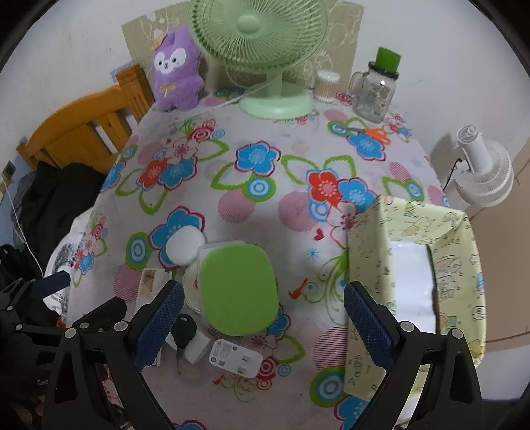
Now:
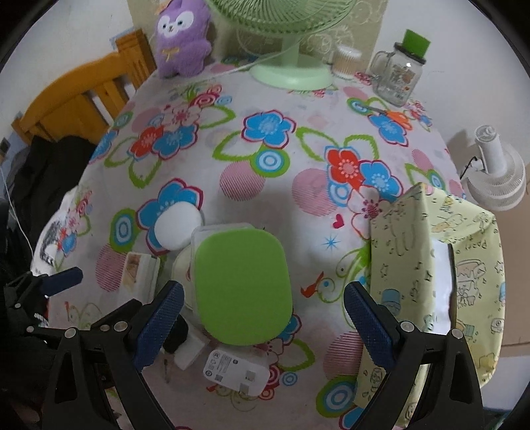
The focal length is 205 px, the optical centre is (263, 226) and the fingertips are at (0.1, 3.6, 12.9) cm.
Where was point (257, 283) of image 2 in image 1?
[250, 286]
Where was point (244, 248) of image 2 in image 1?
[238, 260]
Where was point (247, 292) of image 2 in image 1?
[242, 293]
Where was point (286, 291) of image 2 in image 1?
[273, 293]
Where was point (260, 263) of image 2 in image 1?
[251, 270]
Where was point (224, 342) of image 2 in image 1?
[224, 333]
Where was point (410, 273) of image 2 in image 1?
[374, 270]
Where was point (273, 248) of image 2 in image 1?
[262, 259]
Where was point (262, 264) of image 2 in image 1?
[252, 271]
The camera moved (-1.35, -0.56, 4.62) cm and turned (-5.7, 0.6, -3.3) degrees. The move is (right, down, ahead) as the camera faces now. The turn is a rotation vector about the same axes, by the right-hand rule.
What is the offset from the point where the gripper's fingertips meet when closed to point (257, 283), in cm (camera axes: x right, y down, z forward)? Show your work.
Match in image 1: (250, 286)
Lens distortion: small
Without the rotation = (250, 286) rotated by (5.7, -0.6, 3.3) degrees = (245, 264)
Shift in y = 264 - 283 = -19 px
Pixels from centre = 264 - 226 = 38 px
Depth = (focal length * move down - pixels from centre * move ahead) / shift = (205 * (-0.56) - 38 * 4.62) / (-19) = (-114.8 - 175.56) / (-19) = -290.36 / (-19) = 15.3 cm
Right of the camera: about -0.4 cm
Down from the camera: about 4.4 cm
From the fingertips = (right, down, depth) - fingertips = (-0.4, 4.4, 15.3) - (0.1, 3.6, 12.9) = (-0.5, 0.8, 2.4) cm
Between the fingers? no
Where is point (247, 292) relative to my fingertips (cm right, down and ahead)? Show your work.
Match in image 1: (242, 293)
Lens distortion: small
Without the rotation = (242, 293) rotated by (5.7, -0.6, 3.3) degrees = (237, 270)
Shift in y = 270 - 292 = -22 px
Pixels from centre = 270 - 226 = 44 px
Depth = (focal length * move down - pixels from centre * move ahead) / shift = (205 * (-0.56) - 44 * 4.62) / (-22) = (-114.8 - 203.28) / (-22) = -318.08 / (-22) = 14.5 cm
Right of the camera: about -1.2 cm
Down from the camera: about 4.9 cm
From the fingertips = (right, down, depth) - fingertips = (-1.2, 4.9, 14.5) - (0.1, 3.6, 12.9) = (-1.3, 1.3, 1.6) cm
Between the fingers? maybe
